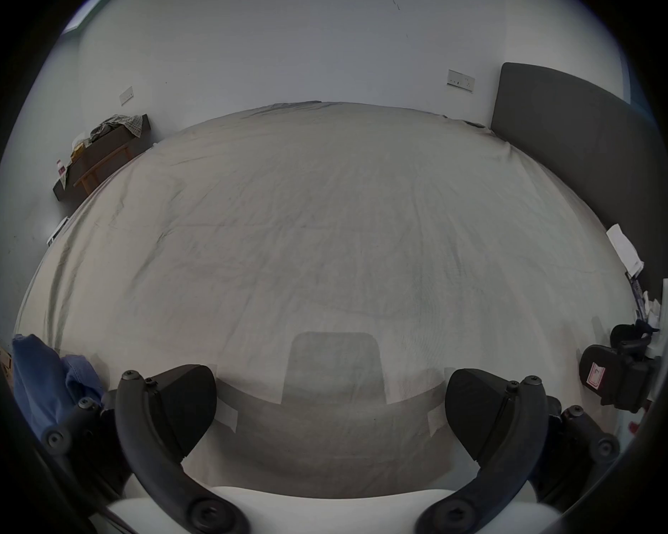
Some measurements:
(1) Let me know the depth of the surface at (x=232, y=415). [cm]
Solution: 6.5 centimeters
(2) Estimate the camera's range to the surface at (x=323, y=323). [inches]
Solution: 4.1 inches
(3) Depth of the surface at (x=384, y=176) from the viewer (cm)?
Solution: 21.5 centimeters
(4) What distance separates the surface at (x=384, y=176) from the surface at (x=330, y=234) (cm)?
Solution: 12.1 centimeters
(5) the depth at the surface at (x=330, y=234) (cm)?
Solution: 14.9 centimeters
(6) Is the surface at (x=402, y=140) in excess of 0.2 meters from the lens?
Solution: yes
